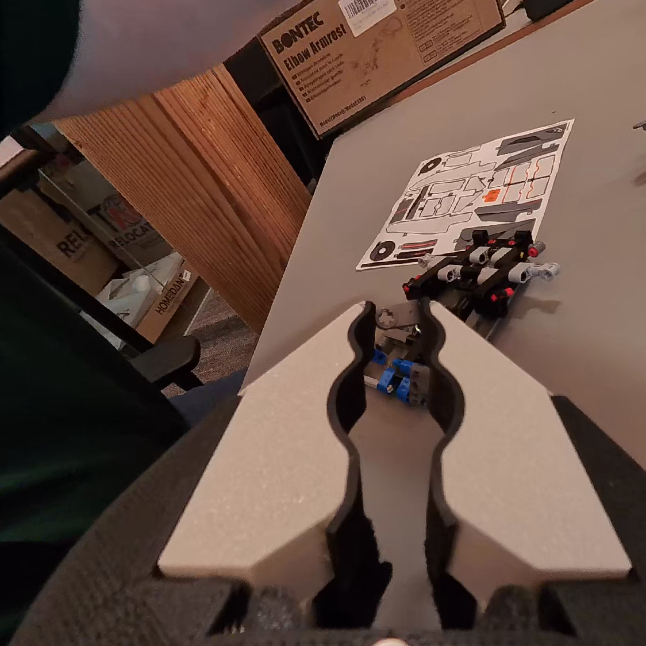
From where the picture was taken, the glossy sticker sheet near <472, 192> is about 37.4 cm away.
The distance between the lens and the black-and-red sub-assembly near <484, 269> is 26.4 cm.
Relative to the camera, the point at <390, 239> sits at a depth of 39.5 cm.
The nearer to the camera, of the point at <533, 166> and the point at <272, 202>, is the point at <533, 166>.
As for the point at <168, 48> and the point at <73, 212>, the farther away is the point at <73, 212>.
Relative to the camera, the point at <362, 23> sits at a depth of 59.3 cm.
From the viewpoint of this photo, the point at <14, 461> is 29.5 cm away.
